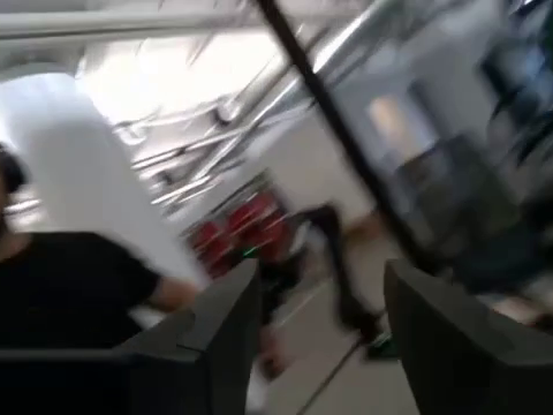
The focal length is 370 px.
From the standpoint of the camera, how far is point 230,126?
174.05 inches

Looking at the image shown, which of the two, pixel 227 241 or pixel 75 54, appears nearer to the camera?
pixel 75 54

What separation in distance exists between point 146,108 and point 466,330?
3661mm

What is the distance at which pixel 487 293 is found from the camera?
635mm

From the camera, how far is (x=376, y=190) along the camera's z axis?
69.7 cm

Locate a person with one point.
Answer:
(23,277)

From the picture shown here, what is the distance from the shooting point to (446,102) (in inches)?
199.65

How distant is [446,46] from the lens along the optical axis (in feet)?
16.15

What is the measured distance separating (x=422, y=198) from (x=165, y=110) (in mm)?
2576

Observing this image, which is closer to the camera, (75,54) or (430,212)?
(430,212)

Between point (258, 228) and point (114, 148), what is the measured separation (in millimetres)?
2101

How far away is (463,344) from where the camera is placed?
0.209 ft

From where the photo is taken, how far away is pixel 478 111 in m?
4.95

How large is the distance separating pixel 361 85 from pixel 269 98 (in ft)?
5.94

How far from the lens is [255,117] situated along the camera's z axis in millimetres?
4456

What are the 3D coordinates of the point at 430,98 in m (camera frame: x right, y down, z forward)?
(2.183, -1.544, 5.147)

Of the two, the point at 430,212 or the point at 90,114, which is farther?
the point at 90,114

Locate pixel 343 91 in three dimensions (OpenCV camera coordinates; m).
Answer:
(1.032, -1.765, 5.602)
